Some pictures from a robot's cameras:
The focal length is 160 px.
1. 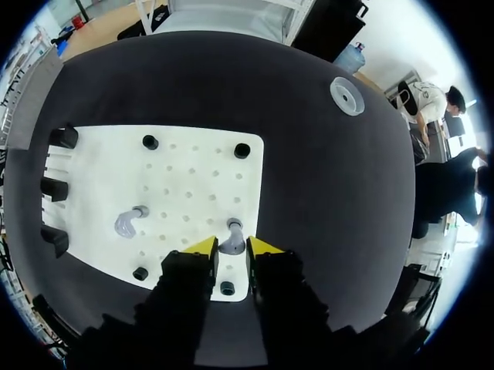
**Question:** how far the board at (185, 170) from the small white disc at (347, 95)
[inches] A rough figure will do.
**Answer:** roughly 9 inches

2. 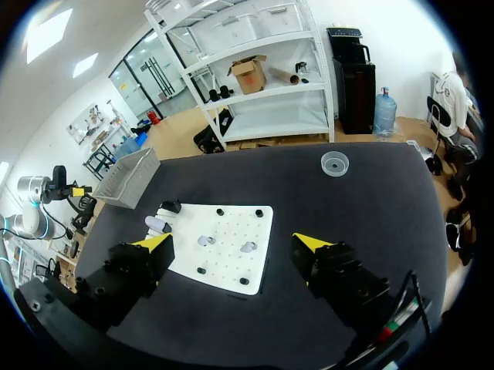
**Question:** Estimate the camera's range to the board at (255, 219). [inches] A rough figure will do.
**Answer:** Estimated at 11 inches.

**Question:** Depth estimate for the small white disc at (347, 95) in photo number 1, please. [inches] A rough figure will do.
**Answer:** That's 7 inches.

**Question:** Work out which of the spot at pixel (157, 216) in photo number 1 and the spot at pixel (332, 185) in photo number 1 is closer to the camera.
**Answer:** The spot at pixel (157, 216) in photo number 1 is closer.

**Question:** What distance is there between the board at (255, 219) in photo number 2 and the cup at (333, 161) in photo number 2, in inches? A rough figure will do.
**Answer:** roughly 8 inches

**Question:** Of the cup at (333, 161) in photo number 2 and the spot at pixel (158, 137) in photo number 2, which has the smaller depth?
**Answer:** The cup at (333, 161) in photo number 2, I think.

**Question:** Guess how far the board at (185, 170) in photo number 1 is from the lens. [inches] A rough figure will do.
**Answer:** 5 inches, roughly.

